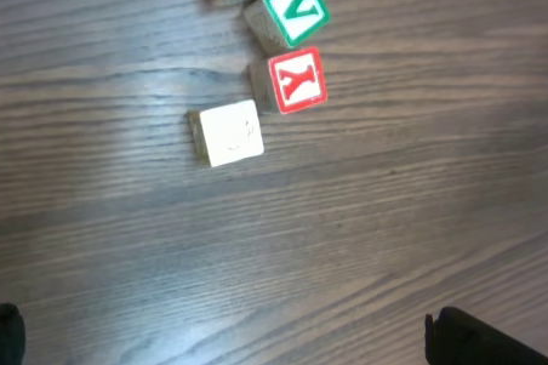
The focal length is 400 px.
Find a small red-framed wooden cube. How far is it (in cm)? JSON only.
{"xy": [287, 77], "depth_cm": 21.0}
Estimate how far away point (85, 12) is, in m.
0.20
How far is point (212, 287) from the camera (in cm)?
25.1
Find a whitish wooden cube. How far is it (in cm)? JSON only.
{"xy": [226, 125], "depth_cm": 20.6}
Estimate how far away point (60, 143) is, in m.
0.21
